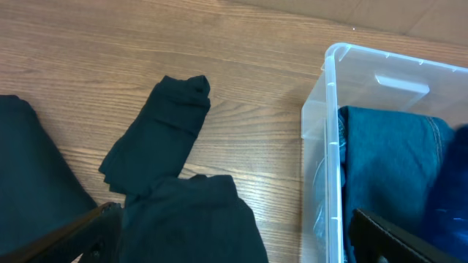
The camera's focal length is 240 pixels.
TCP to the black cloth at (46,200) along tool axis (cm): 14.5
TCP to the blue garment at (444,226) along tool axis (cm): 11.9
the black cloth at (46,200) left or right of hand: left
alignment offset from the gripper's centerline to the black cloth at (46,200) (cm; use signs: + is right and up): -22.5, -12.5
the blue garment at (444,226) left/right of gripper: right
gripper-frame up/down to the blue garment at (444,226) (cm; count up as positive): -13.8
